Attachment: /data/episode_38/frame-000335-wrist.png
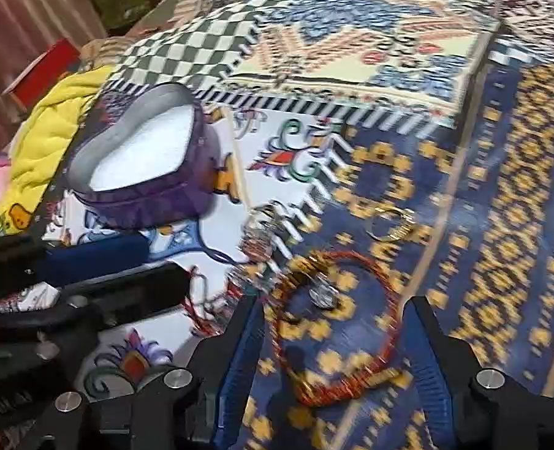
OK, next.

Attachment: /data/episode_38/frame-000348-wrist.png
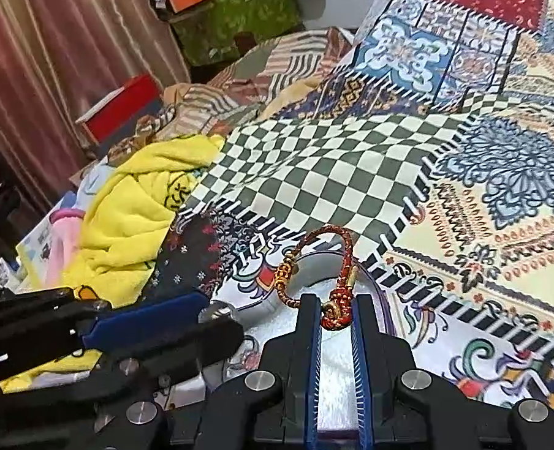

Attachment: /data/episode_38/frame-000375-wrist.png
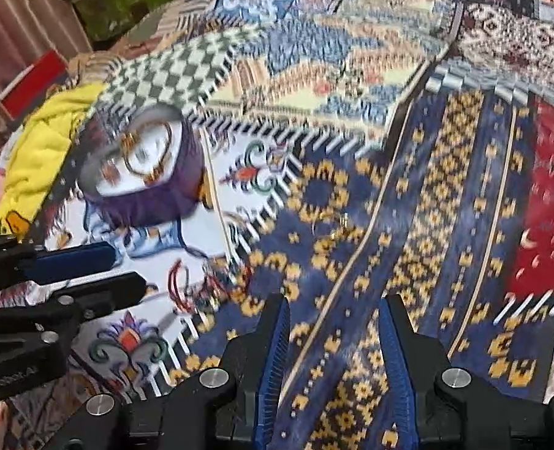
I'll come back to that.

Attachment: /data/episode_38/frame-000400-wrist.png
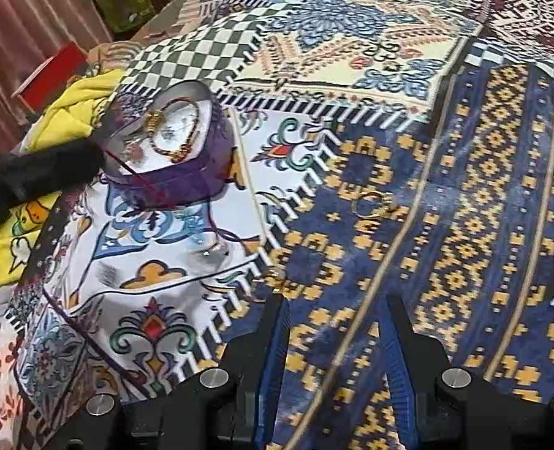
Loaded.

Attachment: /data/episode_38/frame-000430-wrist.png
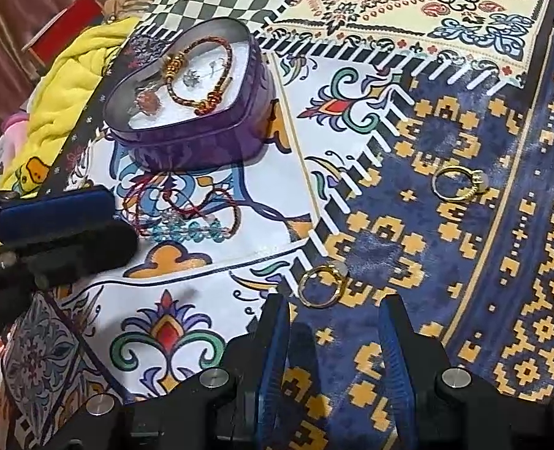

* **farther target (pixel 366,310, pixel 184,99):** pixel 184,99
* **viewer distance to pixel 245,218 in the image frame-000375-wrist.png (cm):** 24.6
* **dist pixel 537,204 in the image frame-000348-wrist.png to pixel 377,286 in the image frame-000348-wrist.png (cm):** 10.7
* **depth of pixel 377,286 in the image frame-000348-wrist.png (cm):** 21.0
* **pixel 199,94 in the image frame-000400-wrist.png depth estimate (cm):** 27.4
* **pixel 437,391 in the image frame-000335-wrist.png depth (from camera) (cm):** 7.6
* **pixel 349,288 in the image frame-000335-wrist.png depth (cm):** 16.1
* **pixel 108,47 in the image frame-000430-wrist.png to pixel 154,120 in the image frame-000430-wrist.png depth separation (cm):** 27.4
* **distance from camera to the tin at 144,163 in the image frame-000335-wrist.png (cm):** 22.0
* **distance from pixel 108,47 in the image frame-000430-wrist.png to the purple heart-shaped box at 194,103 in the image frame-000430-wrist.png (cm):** 40.0
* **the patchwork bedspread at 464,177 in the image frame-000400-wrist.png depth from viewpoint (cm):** 19.4
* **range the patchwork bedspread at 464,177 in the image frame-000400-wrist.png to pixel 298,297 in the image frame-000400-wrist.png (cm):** 11.4
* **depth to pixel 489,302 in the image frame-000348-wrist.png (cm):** 16.8
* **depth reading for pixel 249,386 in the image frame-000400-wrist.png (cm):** 7.9
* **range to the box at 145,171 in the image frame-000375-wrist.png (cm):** 26.9
